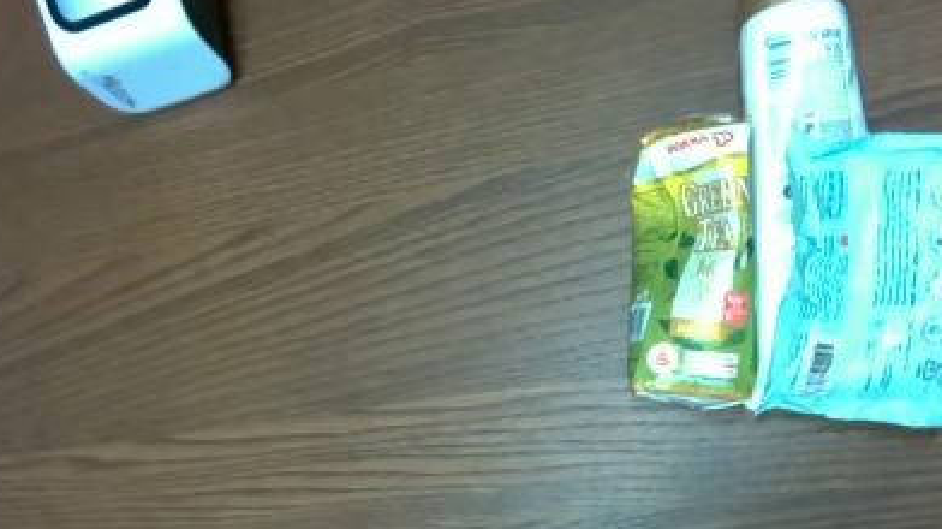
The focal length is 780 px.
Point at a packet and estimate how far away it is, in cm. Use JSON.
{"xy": [863, 328], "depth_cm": 33.8}
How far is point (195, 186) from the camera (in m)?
0.492
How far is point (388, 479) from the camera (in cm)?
44.4
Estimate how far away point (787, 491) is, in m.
0.386
